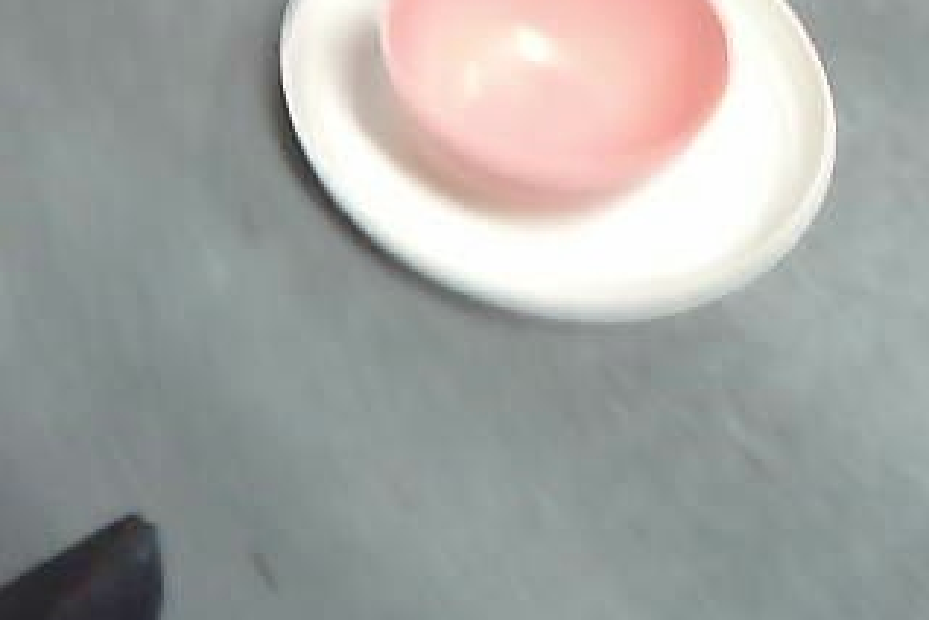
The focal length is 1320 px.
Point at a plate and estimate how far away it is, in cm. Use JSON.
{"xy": [766, 171], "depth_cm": 50.5}
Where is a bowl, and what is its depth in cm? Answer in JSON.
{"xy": [553, 51], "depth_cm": 50.7}
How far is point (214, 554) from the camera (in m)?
0.38
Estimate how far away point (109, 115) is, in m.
0.45
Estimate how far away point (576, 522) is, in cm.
40.7
